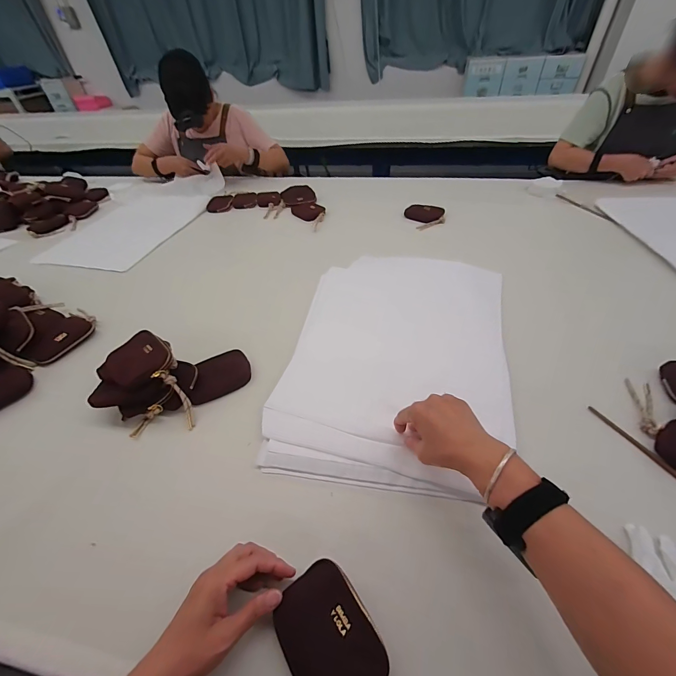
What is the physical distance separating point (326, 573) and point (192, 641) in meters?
0.132

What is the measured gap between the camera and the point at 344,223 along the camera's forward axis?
1.007 meters

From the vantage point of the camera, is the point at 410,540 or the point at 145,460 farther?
the point at 145,460

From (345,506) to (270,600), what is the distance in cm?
13.3

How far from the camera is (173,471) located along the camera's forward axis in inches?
18.88

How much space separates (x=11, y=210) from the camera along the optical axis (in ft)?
3.536

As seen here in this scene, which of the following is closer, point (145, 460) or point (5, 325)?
point (145, 460)

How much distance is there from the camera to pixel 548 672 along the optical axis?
309 mm

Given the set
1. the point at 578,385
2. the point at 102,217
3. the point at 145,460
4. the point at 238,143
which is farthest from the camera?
the point at 238,143

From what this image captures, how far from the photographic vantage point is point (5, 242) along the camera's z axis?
1.058 m

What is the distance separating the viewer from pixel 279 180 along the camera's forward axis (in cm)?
131.2

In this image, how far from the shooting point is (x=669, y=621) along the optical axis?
212 mm

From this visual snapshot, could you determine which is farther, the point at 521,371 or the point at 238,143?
the point at 238,143

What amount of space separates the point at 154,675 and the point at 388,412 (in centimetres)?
36.4

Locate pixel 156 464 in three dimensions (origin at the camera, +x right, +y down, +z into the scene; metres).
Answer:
(-0.276, 0.193, 0.485)

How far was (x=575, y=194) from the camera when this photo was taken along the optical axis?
1086 mm

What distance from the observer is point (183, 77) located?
113.1 cm

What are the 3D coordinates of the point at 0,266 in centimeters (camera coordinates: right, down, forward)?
(-97.0, -20.6, 91.6)

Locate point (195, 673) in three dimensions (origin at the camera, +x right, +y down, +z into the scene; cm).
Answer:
(-12.5, 29.5, 28.0)

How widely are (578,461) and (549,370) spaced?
0.160m

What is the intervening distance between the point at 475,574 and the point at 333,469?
205mm

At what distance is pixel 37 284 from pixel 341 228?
0.837 m

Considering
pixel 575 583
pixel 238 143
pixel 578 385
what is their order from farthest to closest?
pixel 238 143 > pixel 578 385 > pixel 575 583
